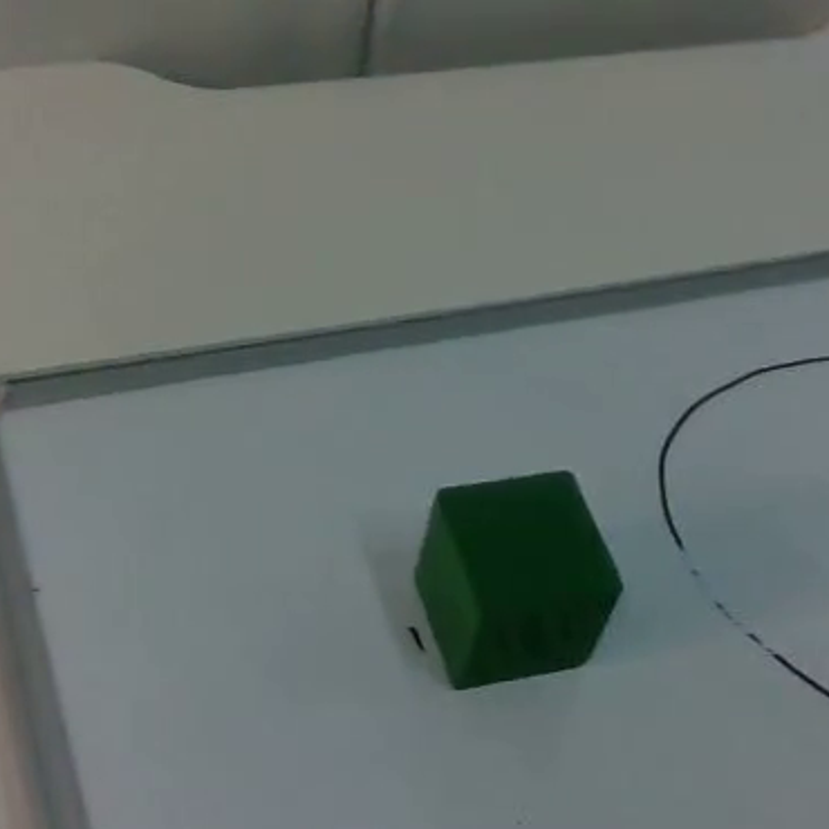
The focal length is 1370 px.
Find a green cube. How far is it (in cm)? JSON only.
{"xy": [518, 576], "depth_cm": 42.4}
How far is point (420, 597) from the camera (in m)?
0.475
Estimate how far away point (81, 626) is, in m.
0.456
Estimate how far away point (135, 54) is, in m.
0.674
